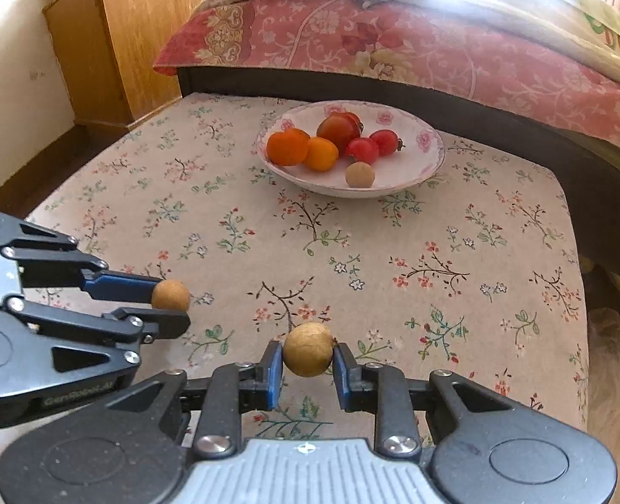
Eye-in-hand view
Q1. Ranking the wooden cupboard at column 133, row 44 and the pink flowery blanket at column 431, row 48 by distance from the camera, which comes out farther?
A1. wooden cupboard

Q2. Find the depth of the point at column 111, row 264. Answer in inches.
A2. 9.4

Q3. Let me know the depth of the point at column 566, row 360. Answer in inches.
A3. 6.4

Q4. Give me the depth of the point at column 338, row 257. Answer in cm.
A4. 23.7

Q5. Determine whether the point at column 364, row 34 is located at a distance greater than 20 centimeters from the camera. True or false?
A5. true

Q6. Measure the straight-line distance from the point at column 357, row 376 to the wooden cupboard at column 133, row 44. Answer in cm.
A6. 95.0

